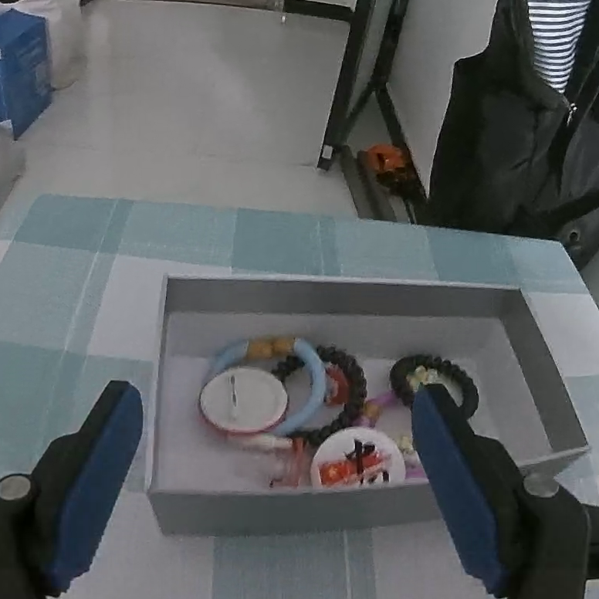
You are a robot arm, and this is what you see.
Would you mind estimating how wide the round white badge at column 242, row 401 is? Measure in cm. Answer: approximately 4.1 centimetres
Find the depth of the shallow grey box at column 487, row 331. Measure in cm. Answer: approximately 24.6 centimetres
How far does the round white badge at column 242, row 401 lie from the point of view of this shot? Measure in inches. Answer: approximately 8.5 inches
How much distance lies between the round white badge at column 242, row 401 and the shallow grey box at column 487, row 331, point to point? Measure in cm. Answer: approximately 14.0 centimetres
